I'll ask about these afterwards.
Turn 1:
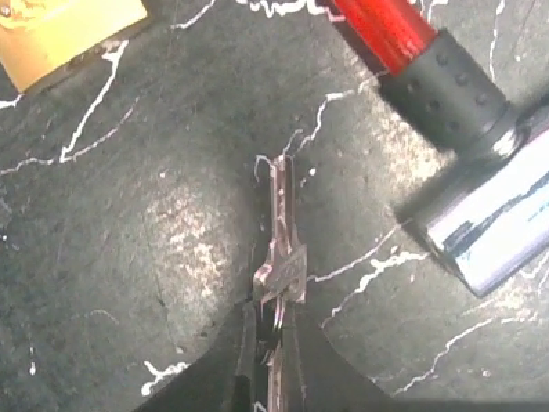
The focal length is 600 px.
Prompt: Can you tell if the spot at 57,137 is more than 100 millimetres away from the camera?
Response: yes

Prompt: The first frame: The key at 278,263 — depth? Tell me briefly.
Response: I'd estimate 149 millimetres.

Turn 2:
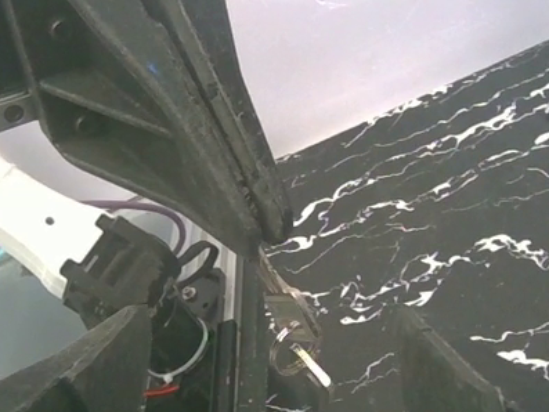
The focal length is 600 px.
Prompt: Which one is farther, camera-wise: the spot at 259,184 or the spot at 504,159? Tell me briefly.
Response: The spot at 504,159 is deeper.

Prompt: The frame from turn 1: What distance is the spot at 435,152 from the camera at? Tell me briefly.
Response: 149 millimetres.

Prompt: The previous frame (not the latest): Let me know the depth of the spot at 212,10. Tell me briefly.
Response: 148 millimetres or so.

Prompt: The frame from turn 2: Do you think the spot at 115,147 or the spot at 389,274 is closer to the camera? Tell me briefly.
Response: It looks like the spot at 115,147 is nearer.

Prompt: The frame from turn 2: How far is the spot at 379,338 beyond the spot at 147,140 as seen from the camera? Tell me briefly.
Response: Close to 286 millimetres.

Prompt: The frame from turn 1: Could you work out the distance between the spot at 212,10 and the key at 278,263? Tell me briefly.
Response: I get 64 millimetres.

